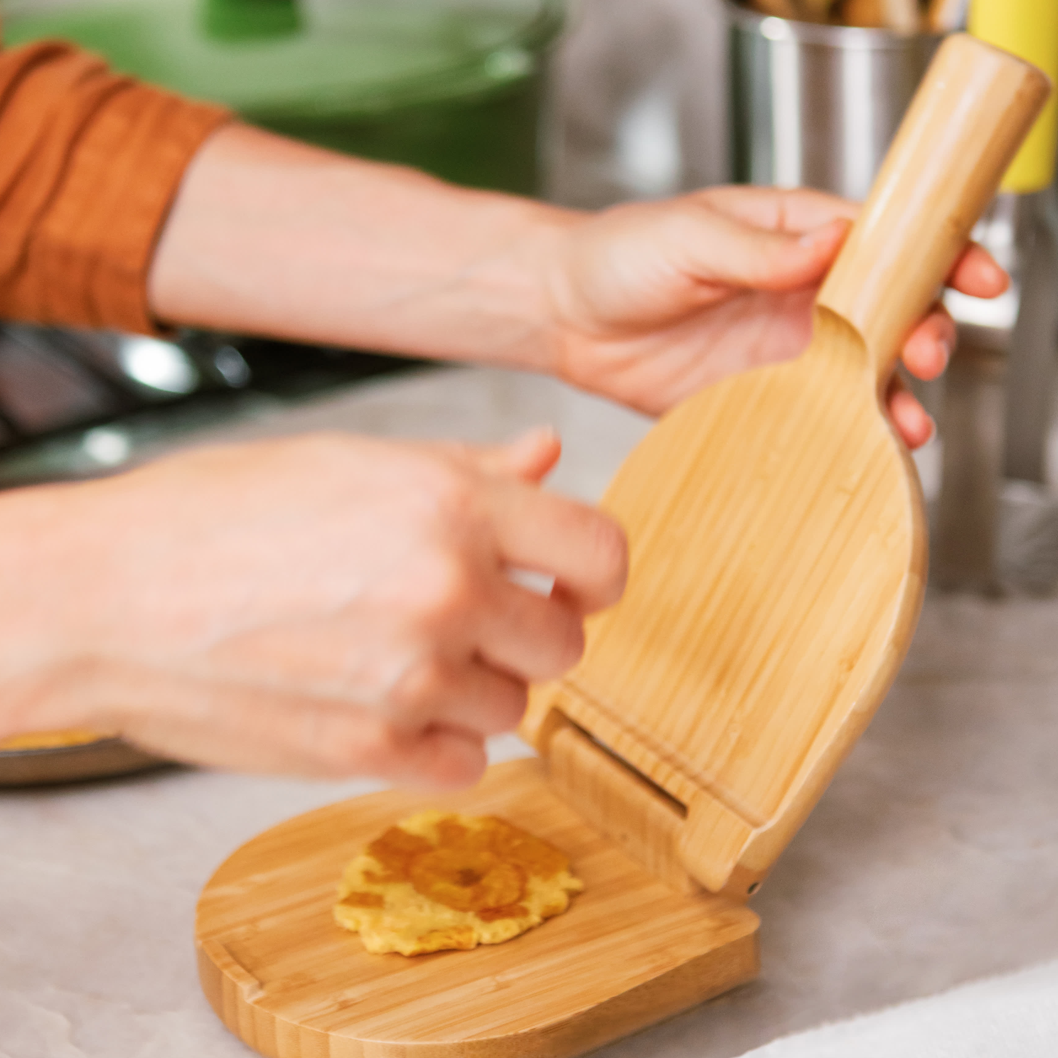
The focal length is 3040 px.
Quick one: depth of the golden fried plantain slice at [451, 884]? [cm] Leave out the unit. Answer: 99.1
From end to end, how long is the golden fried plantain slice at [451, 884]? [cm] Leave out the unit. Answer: 7.7
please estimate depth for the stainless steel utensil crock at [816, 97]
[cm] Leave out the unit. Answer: 127.6
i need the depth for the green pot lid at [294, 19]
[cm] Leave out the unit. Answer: 142.8
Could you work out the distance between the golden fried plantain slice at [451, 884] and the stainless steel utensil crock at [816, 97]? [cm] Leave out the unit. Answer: 43.8
